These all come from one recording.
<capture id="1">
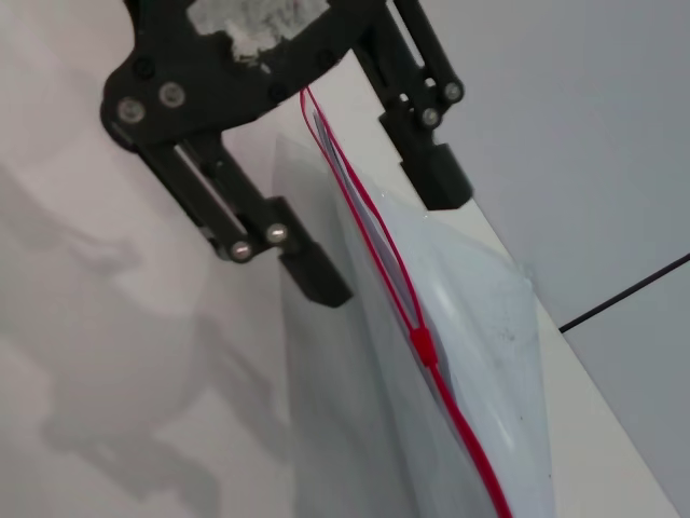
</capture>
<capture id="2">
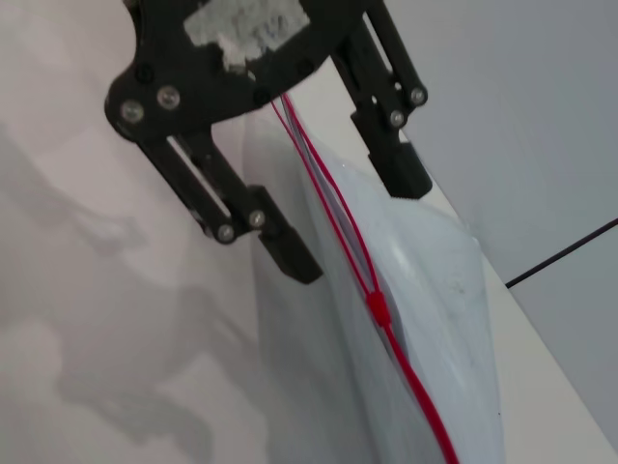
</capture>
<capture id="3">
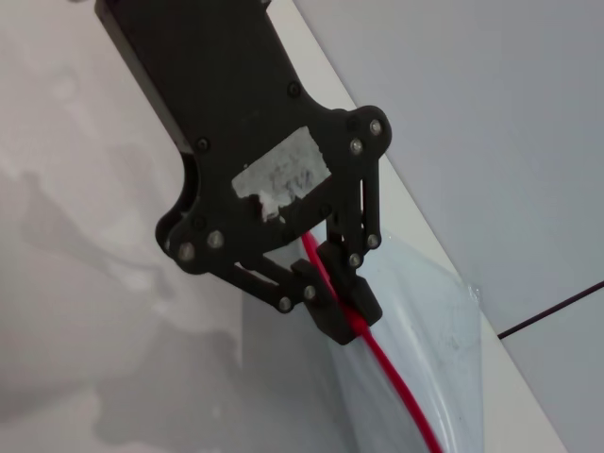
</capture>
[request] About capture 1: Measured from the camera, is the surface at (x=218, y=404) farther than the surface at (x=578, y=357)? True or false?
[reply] false
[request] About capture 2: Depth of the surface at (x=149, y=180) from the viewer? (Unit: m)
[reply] 0.317 metres
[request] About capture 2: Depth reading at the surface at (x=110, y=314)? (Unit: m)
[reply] 0.267 metres
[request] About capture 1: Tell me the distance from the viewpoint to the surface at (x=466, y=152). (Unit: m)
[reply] 0.472 metres
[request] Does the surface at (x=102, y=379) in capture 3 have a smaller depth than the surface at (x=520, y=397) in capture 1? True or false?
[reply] true
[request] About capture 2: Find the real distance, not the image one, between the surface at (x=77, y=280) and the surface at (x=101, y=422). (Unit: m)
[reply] 0.065 metres
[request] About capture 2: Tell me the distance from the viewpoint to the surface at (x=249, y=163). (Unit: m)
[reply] 0.365 metres
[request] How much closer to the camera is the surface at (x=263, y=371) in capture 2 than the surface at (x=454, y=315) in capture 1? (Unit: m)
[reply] 0.098 metres
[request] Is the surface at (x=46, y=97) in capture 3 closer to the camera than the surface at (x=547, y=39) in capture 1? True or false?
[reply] true
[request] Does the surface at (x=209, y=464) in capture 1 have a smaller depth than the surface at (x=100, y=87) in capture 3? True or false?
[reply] true
